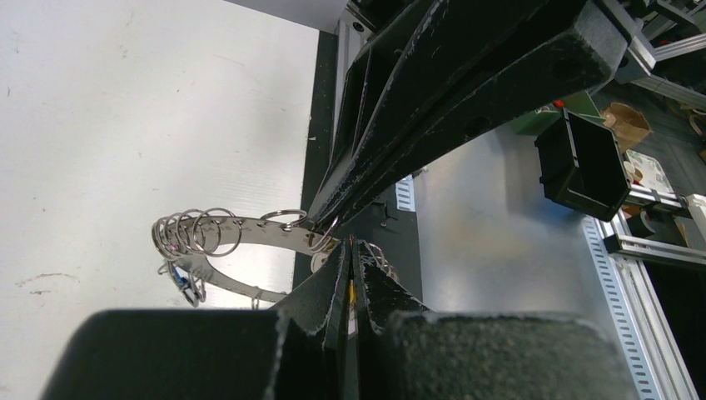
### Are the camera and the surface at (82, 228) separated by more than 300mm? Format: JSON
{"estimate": true}

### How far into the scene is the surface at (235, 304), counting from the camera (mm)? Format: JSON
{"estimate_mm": 382}

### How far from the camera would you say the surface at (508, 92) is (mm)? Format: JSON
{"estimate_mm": 118}

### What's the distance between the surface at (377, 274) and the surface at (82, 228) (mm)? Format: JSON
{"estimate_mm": 390}

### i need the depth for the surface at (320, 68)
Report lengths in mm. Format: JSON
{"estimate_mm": 599}

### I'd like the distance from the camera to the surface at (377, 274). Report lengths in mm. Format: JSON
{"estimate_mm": 103}

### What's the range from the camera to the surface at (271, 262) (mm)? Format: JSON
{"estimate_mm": 416}

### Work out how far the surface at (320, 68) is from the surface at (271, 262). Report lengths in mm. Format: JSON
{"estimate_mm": 345}

